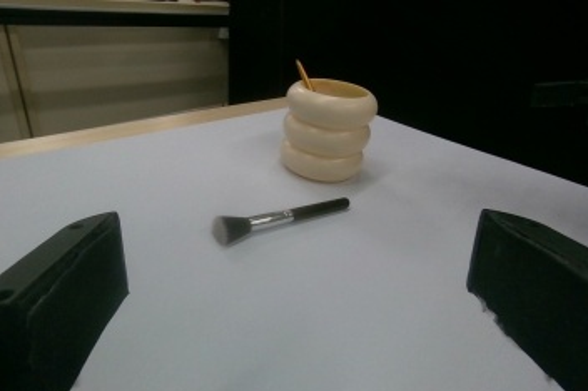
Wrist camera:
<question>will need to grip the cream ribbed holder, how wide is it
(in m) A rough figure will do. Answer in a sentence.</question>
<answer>The span of the cream ribbed holder from edge to edge is 0.09 m.</answer>
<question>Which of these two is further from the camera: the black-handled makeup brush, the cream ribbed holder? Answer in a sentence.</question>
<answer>Out of the black-handled makeup brush and the cream ribbed holder, the one further from the camera is the cream ribbed holder.</answer>
